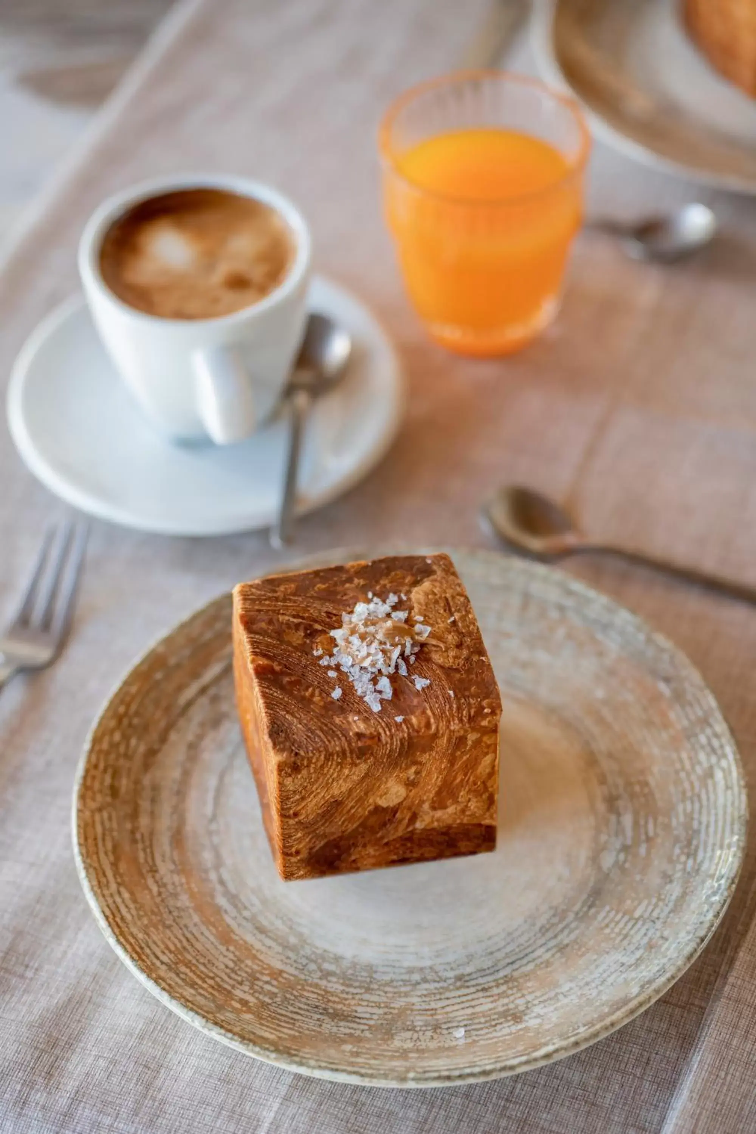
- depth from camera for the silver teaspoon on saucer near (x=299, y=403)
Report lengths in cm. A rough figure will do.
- 70cm
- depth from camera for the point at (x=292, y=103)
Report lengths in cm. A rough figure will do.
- 85cm
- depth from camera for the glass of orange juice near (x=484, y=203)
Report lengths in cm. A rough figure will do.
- 69cm
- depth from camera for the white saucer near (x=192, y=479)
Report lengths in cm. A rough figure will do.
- 68cm
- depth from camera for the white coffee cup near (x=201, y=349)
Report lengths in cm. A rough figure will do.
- 66cm
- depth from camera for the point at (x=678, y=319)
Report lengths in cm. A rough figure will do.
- 75cm
